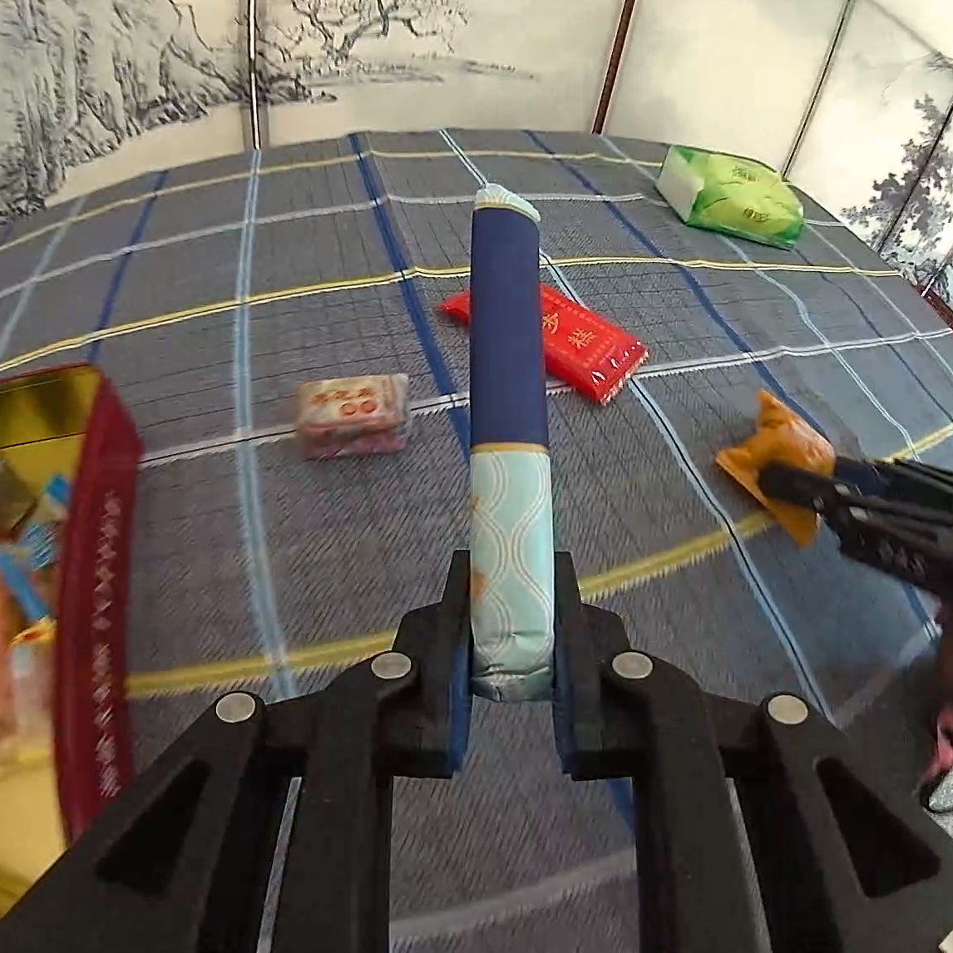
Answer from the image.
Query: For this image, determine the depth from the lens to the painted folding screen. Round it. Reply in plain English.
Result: Looks like 18 inches.
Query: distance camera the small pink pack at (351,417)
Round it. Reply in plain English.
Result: The small pink pack at (351,417) sits about 8 inches away.
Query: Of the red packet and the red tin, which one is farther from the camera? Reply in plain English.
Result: The red packet, it's more distant.
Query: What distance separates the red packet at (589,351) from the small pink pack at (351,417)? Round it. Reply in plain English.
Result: That's roughly 5 inches.
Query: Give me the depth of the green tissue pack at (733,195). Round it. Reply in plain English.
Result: The camera is 16 inches from the green tissue pack at (733,195).
